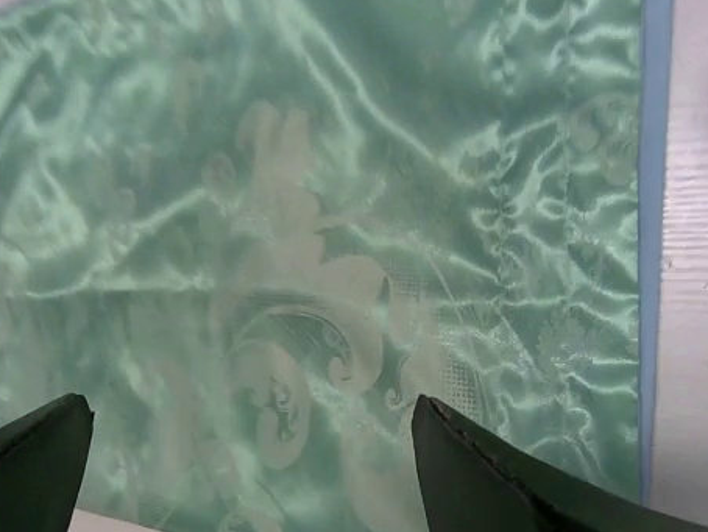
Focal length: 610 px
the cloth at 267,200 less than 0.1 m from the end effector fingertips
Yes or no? No
